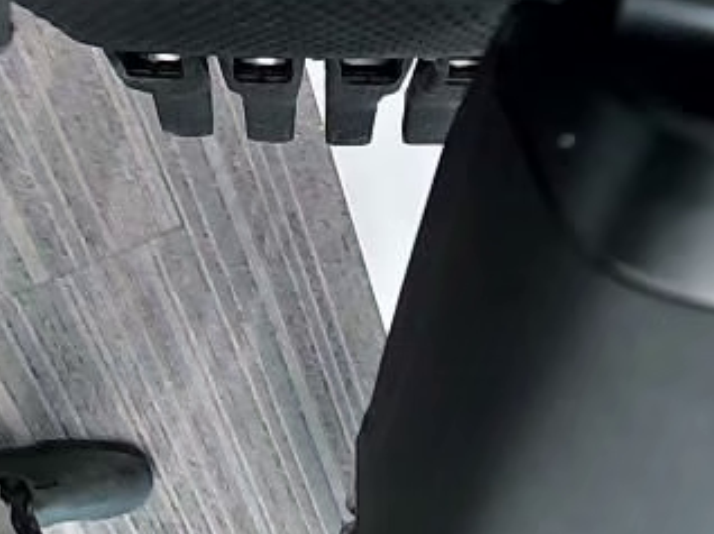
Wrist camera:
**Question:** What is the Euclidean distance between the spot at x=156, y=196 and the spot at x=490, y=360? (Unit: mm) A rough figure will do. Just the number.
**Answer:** 516

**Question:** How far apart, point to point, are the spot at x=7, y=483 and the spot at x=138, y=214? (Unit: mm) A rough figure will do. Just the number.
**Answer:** 230

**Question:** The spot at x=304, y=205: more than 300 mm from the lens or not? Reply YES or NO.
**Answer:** YES

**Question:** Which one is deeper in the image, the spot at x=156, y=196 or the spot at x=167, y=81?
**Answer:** spot at x=156, y=196

